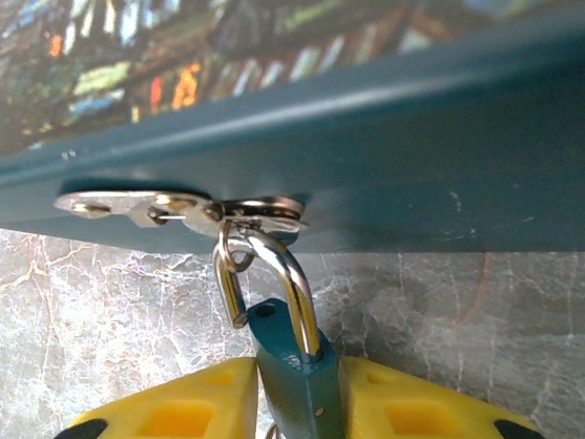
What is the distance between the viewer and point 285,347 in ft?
0.254

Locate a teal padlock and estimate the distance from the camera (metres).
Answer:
(298, 379), 0.074 metres

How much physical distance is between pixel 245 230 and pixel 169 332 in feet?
0.268

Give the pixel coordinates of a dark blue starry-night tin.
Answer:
[400, 121]

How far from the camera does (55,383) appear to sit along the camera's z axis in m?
0.157

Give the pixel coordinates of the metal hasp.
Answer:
[184,207]

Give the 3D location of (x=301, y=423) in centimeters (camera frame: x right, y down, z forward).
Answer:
(0.2, 4.0, 8.0)

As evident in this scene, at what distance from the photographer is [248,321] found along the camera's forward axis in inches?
3.34

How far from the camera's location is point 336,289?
103 millimetres

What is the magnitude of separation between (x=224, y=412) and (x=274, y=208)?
1.37 inches

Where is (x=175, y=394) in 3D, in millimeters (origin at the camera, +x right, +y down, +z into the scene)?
(-21, 31, 73)

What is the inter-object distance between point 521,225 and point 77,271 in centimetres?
16.0

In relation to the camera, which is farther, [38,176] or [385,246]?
[385,246]

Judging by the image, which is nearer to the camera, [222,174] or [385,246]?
[222,174]

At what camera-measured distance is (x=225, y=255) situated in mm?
65

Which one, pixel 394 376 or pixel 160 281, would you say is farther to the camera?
pixel 160 281

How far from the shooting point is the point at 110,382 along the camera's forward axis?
0.141m

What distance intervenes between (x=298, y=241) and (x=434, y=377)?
0.041 metres

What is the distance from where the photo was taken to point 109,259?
0.155 m

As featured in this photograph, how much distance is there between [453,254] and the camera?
90mm
